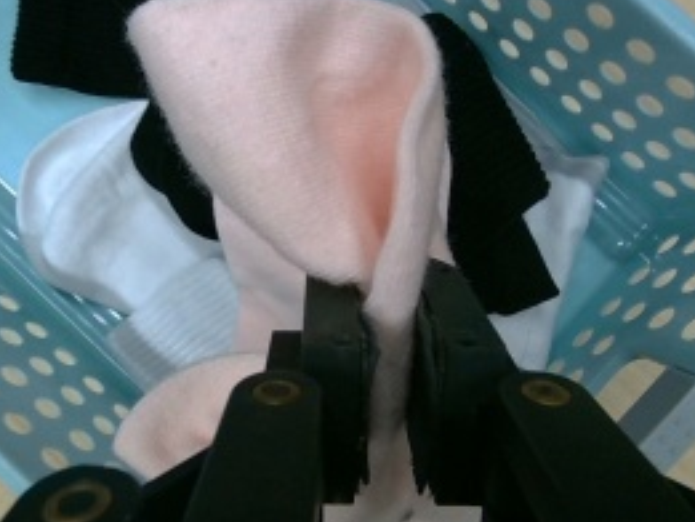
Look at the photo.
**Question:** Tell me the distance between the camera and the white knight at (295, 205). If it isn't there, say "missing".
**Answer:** missing

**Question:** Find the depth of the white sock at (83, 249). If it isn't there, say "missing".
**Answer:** About 22.1 centimeters

